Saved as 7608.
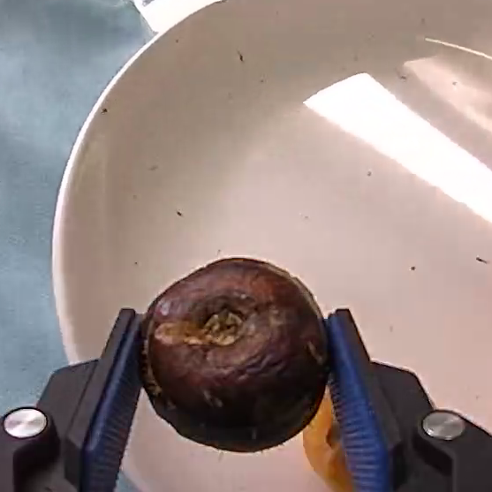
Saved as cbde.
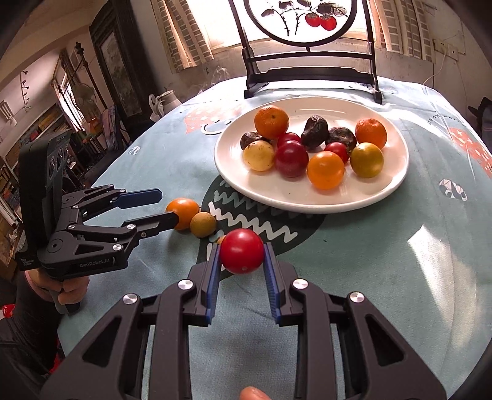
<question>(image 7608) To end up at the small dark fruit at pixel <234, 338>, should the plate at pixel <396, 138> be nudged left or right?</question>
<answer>left</answer>
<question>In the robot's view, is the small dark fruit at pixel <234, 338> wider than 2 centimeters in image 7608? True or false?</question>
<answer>True</answer>
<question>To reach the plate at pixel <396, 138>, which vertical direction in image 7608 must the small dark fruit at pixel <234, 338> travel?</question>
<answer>up</answer>
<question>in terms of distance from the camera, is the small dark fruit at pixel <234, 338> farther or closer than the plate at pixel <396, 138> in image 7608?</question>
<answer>closer</answer>
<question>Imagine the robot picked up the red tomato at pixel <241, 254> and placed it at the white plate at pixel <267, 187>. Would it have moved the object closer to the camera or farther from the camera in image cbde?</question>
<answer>farther</answer>
